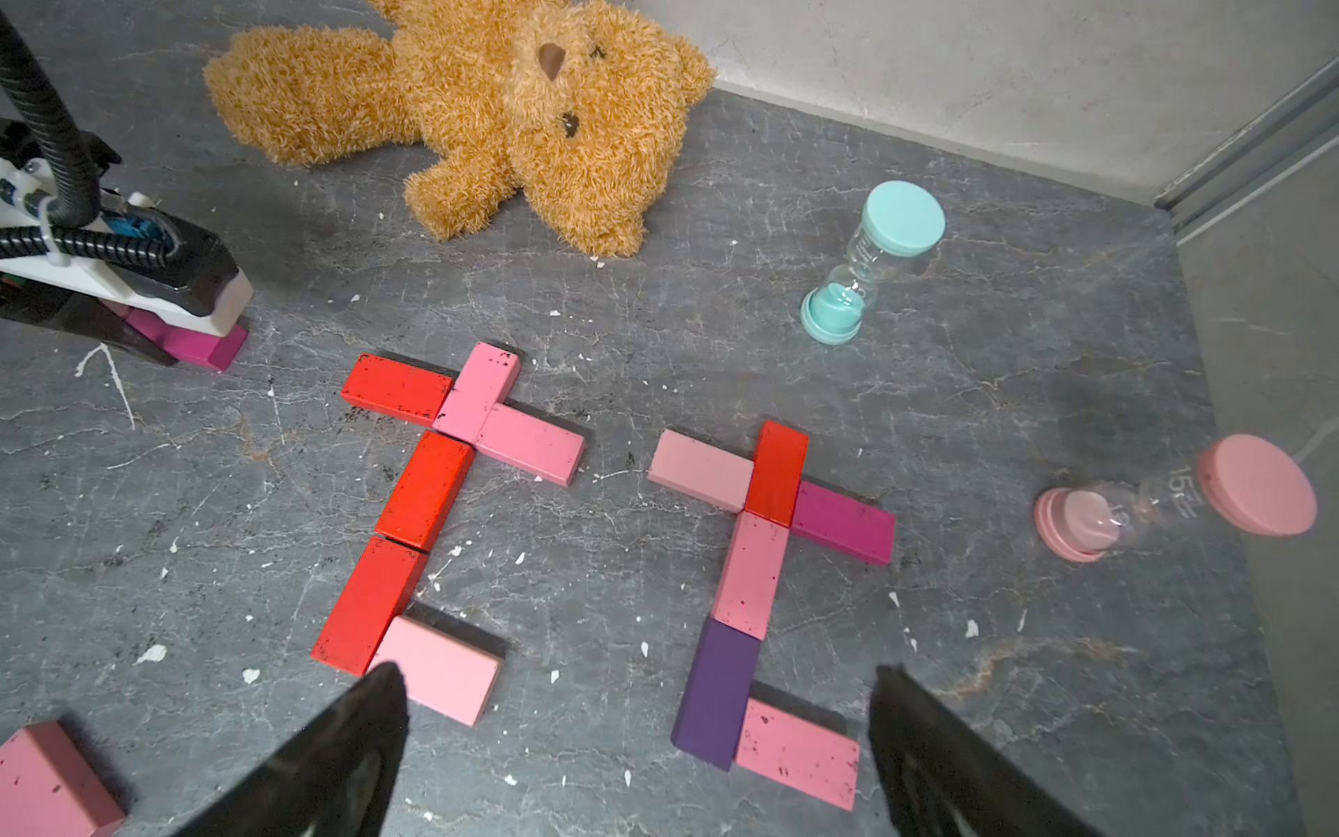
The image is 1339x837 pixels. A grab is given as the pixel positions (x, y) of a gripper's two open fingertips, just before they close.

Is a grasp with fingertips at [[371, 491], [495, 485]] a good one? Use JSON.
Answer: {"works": true}

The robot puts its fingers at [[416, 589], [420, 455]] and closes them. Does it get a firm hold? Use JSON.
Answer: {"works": false, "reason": "too_narrow"}

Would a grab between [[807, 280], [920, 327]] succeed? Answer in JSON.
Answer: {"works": false, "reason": "misses"}

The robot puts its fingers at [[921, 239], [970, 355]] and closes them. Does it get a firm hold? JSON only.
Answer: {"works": false, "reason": "slips"}

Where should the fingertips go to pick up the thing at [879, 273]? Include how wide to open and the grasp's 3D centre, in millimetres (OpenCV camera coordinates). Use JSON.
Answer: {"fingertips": [[831, 223], [923, 286]], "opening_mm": 65, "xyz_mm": [141, -94, 284]}

